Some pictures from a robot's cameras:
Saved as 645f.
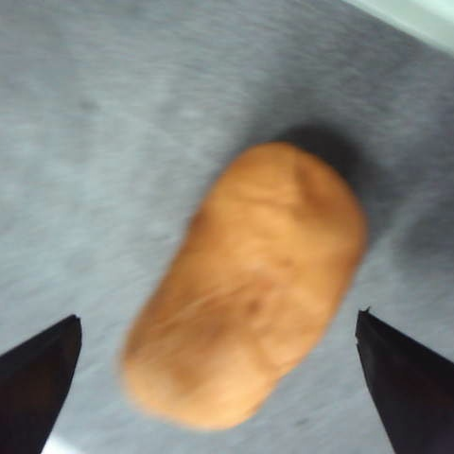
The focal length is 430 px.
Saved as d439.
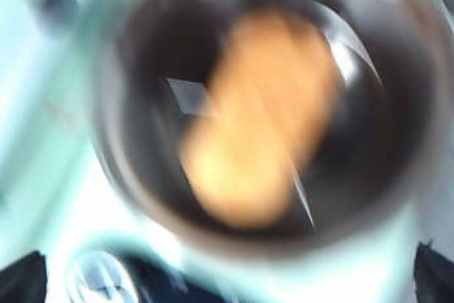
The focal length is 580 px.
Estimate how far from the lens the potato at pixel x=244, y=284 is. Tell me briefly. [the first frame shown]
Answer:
Maybe 117 mm.
